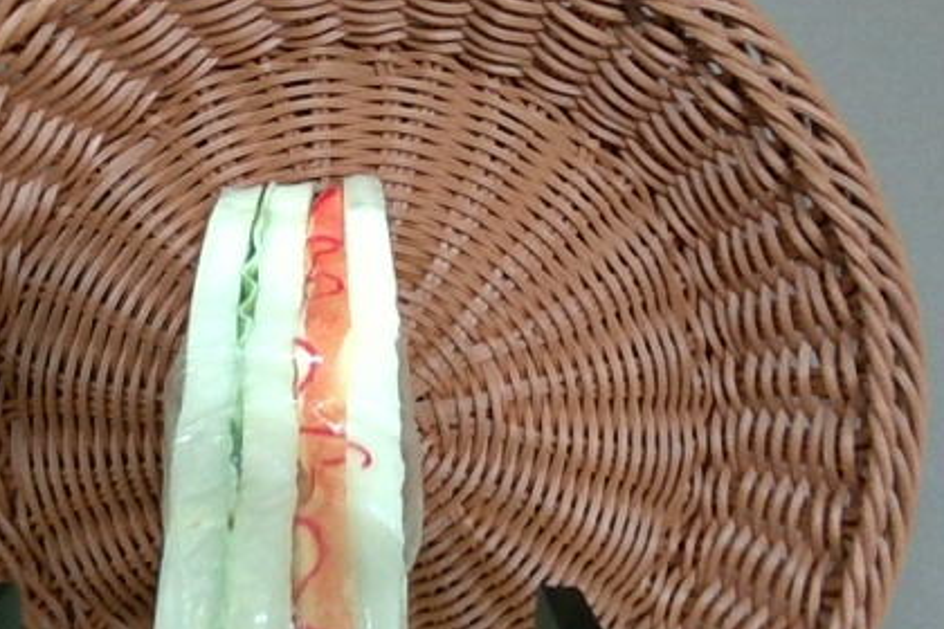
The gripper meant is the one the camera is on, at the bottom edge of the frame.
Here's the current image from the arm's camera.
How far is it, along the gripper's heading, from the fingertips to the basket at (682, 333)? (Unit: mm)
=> 107 millimeters
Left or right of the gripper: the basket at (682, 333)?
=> right
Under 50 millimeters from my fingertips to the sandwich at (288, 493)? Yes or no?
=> yes
